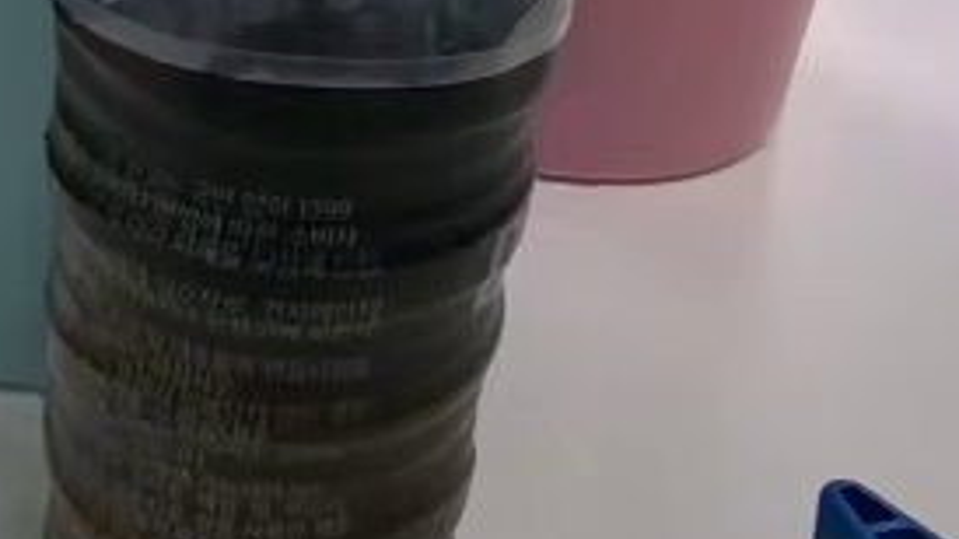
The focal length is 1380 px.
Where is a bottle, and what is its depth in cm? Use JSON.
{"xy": [302, 43], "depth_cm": 15.5}
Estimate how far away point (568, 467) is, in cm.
28.0
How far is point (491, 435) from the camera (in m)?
0.29
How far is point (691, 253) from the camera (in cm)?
35.3
